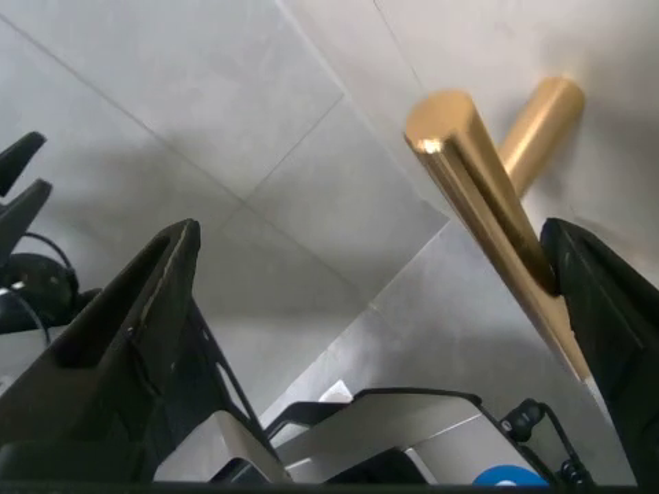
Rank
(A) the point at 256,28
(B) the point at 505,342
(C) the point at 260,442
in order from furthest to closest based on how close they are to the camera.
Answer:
(B) the point at 505,342
(A) the point at 256,28
(C) the point at 260,442

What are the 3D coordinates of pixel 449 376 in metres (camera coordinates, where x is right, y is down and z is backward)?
(0.232, 0.250, -0.856)

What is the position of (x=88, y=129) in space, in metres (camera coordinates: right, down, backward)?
(-0.303, -0.148, -0.570)

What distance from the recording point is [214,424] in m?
0.414

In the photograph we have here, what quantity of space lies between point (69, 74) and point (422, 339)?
740 millimetres

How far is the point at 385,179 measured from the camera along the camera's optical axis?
0.817 metres

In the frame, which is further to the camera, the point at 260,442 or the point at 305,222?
the point at 305,222

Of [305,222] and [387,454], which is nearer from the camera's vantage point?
[387,454]

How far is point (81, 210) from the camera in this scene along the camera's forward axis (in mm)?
620

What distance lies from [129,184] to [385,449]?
19.59 inches

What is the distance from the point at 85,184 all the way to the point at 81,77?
14.0 centimetres

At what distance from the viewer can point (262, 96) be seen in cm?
64.4

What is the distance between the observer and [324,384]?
1024 mm

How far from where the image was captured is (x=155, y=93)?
580 mm

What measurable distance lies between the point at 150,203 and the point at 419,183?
45.9cm

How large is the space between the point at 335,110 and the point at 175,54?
0.247 meters

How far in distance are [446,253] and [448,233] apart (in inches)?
1.68

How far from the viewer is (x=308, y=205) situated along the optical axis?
782 millimetres

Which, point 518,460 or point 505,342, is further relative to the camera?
point 505,342

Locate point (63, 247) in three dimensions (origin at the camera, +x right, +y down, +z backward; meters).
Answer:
(-0.371, 0.001, -0.635)

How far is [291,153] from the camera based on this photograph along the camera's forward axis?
71.3cm

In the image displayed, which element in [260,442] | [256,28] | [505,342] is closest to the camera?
[260,442]

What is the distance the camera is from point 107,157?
1.962 ft
